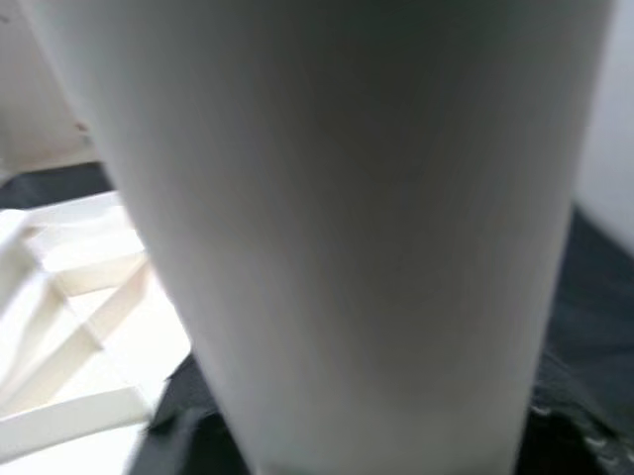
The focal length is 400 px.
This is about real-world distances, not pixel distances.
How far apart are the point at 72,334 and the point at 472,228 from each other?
0.348 m

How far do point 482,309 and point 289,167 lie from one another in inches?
1.18

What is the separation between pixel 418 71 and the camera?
0.133ft

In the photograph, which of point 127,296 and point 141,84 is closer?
point 141,84

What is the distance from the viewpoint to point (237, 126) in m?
0.043

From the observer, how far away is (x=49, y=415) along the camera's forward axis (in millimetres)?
257

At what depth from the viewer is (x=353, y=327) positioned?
51 mm

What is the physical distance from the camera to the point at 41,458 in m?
0.237

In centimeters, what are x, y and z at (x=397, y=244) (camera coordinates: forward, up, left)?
(4.6, -0.2, -0.9)

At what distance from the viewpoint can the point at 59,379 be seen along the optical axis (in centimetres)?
28.4

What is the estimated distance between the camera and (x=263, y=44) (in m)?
0.040

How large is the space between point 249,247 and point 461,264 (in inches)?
0.99

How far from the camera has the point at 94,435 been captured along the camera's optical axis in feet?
0.810

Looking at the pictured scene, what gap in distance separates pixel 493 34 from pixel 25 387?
0.345 m

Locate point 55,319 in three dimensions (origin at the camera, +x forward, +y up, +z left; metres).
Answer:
(0.330, -0.073, 0.214)

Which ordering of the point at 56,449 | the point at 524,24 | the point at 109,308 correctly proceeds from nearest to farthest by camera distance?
the point at 524,24 → the point at 56,449 → the point at 109,308

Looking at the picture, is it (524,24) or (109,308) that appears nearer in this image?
(524,24)

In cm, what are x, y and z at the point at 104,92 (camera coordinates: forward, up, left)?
(4.5, 1.6, 2.4)

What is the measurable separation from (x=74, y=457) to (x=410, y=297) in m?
0.272

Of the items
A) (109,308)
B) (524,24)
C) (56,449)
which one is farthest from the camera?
(109,308)

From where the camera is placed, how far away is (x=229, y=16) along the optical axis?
3.9 centimetres
